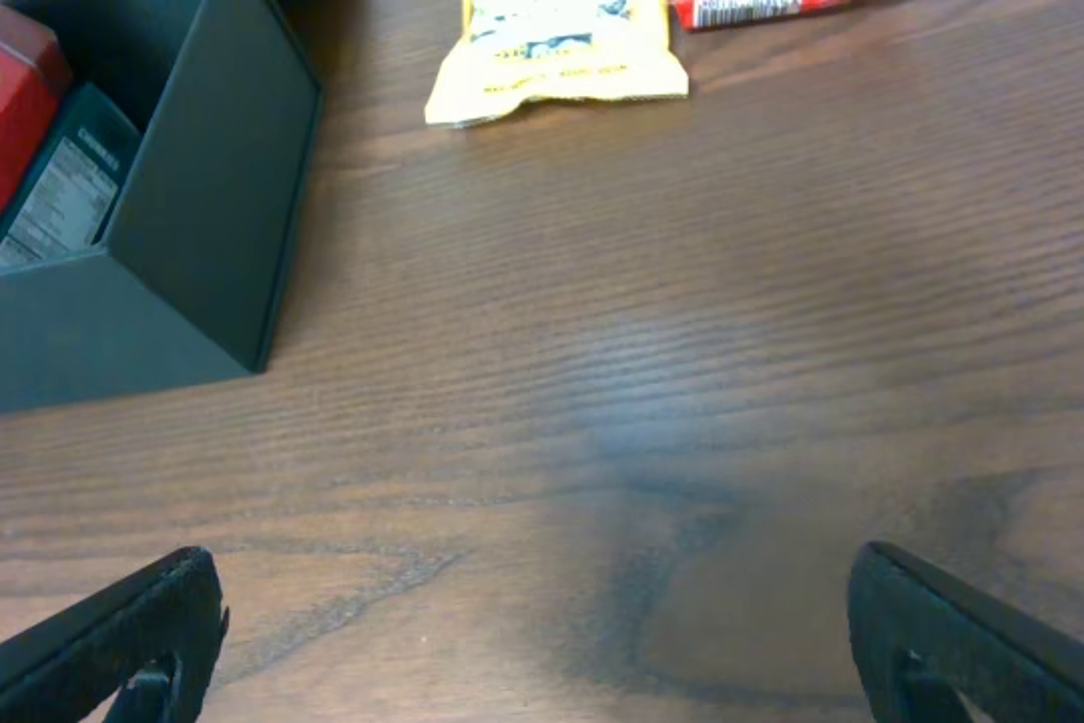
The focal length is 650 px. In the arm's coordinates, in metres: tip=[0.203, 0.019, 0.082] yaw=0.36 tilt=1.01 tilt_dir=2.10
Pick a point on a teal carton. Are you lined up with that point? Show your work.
Teal carton: pixel (51, 223)
Going straight down, the gripper lands at: (613, 674)
Error right in the image ≈ -0.243 m
Error up in the image ≈ 0.187 m
Image right, in the arm's axes = (cos(yaw), sin(yaw)) = (cos(0.36), sin(0.36)) = (0.936, 0.352)
Image up, in the arm's axes = (-sin(yaw), cos(yaw)) = (-0.352, 0.936)
Move = error right * image right + error up * image up = -0.243 * (0.936, 0.352) + 0.187 * (-0.352, 0.936) = (-0.293, 0.089) m
Goal = tip + move = (0.203, 0.019) + (-0.293, 0.089) = (-0.090, 0.108) m
Length of the move = sqrt((-0.293)^2 + 0.089^2) = 0.306 m
Lined up (within 0.02 m)? 0.306 >= 0.02, so no
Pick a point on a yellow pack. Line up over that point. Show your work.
Yellow pack: pixel (545, 49)
Going straight down, the gripper lands at: (613, 674)
Error right in the image ≈ -0.011 m
Error up in the image ≈ 0.238 m
Image right, in the arm's axes = (cos(yaw), sin(yaw)) = (cos(0.36), sin(0.36)) = (0.936, 0.352)
Image up, in the arm's axes = (-sin(yaw), cos(yaw)) = (-0.352, 0.936)
Move = error right * image right + error up * image up = -0.011 * (0.936, 0.352) + 0.238 * (-0.352, 0.936) = (-0.094, 0.219) m
Goal = tip + move = (0.203, 0.019) + (-0.094, 0.219) = (0.109, 0.238) m
Length of the move = sqrt((-0.094)^2 + 0.219^2) = 0.238 m
Lined up before moving (within 0.02 m)? 0.238 >= 0.02, so no
